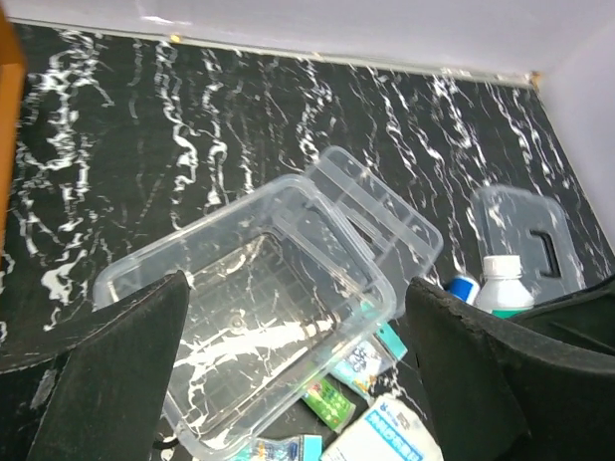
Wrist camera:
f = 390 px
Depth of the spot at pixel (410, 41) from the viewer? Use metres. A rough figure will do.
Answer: 0.69
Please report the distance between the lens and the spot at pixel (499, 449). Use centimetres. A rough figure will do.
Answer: 8
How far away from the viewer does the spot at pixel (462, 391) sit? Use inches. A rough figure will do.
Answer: 4
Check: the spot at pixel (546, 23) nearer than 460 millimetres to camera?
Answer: no
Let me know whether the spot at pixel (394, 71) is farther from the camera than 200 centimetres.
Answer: no
